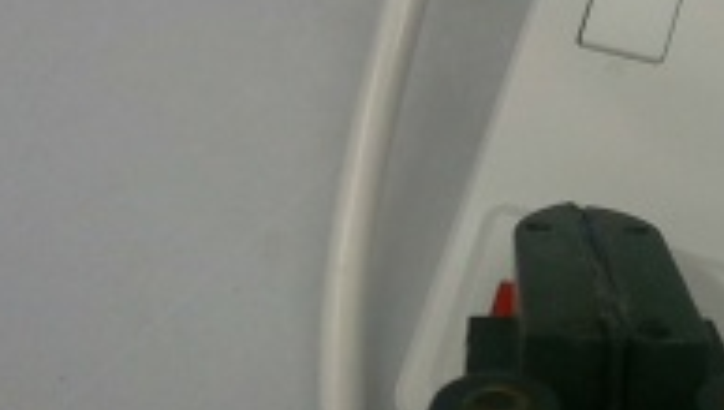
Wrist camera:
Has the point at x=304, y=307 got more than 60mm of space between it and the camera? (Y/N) Y
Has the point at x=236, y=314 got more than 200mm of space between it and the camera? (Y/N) N
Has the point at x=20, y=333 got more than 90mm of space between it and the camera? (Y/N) Y
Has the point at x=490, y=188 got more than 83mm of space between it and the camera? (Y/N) Y
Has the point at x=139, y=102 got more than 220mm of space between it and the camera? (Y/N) N
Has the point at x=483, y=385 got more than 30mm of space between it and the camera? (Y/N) Y
